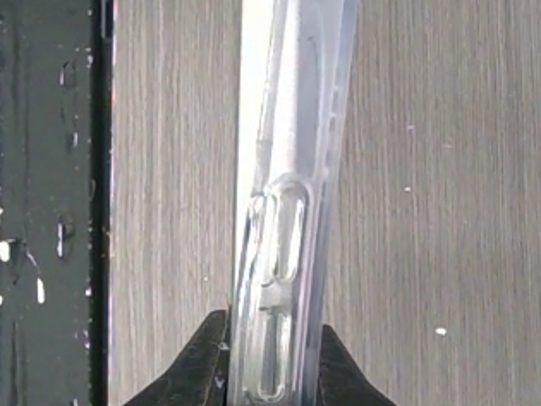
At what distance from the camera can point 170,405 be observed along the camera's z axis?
0.096m

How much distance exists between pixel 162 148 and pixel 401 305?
16.5 cm

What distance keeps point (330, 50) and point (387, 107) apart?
13.24 inches

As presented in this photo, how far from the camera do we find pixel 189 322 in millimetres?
426

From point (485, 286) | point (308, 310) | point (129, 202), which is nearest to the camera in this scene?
point (308, 310)

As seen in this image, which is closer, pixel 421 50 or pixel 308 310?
pixel 308 310

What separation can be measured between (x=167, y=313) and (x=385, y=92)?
178 mm

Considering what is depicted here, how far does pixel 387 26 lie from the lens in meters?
0.428

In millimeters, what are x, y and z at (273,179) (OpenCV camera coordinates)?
(0, -3, 92)

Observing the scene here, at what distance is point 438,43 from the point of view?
1.388ft

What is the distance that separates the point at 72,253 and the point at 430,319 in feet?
0.691

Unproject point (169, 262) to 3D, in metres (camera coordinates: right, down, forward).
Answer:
(-0.059, 0.035, 0.432)

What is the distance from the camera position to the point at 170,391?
0.333 ft

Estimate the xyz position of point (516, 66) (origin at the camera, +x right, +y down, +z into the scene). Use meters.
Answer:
(0.137, -0.076, 0.415)

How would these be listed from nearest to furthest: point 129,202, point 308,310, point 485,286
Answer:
point 308,310, point 485,286, point 129,202

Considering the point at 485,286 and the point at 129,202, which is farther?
the point at 129,202

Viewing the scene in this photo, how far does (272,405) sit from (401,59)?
14.10 inches

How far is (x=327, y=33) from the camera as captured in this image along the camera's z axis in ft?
0.308

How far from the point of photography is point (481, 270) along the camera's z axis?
0.405 m

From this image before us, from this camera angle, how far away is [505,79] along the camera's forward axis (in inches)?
16.34

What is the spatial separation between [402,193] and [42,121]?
0.716 feet

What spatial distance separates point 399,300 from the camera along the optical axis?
41.0 cm

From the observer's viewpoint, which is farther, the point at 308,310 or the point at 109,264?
the point at 109,264
